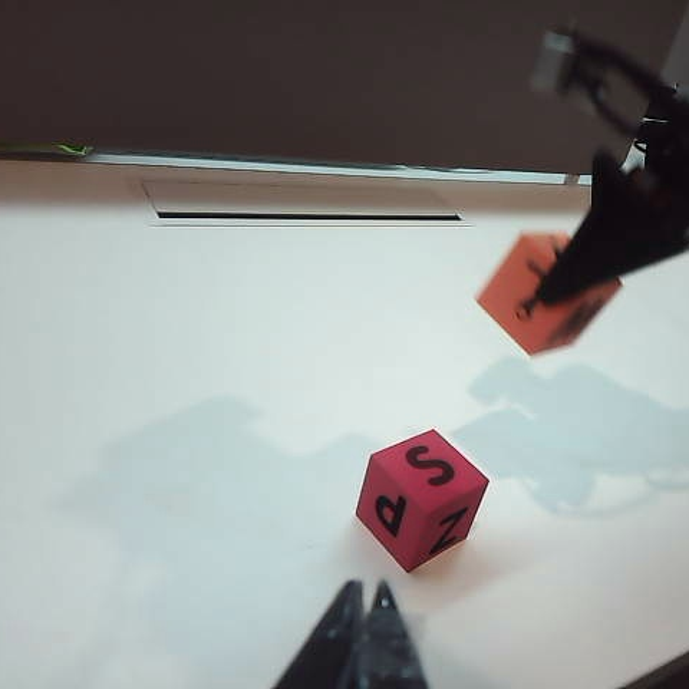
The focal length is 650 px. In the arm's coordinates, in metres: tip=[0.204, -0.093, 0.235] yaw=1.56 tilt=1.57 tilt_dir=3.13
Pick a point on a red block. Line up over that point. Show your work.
Red block: pixel (419, 497)
Going straight down, the gripper lands: below the image
Offset right in the image ~ 0.033 m
Offset up in the image ~ 0.201 m
Image right, in the arm's axes = (cos(yaw), sin(yaw)) = (cos(1.56), sin(1.56)) = (0.011, 1.000)
Image up, in the arm's axes = (-sin(yaw), cos(yaw)) = (-1.000, 0.011)
Move = offset right * image right + offset up * image up = 0.033 * (0.011, 1.000) + 0.201 * (-1.000, 0.011) = (-0.201, 0.035) m
New position = tip + move = (0.204, -0.093) + (-0.201, 0.035) = (0.003, -0.058) m
Length of the move = sqrt((-0.201)**2 + 0.035**2) = 0.204 m
Lined up before the move (within 0.02 m)? 0.204 >= 0.02, so no
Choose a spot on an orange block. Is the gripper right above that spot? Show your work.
Orange block: pixel (511, 293)
Going straight down, the gripper lands: below the image
Offset right in the image ~ 0.065 m
Offset up in the image ~ 0.270 m
Image right, in the arm's axes = (cos(yaw), sin(yaw)) = (cos(1.56), sin(1.56)) = (0.011, 1.000)
Image up, in the arm's axes = (-sin(yaw), cos(yaw)) = (-1.000, 0.011)
Move = offset right * image right + offset up * image up = 0.065 * (0.011, 1.000) + 0.270 * (-1.000, 0.011) = (-0.269, 0.068) m
New position = tip + move = (0.204, -0.093) + (-0.269, 0.068) = (-0.065, -0.025) m
Length of the move = sqrt((-0.269)**2 + 0.068**2) = 0.277 m
Lined up (within 0.02 m)? 0.277 >= 0.02, so no
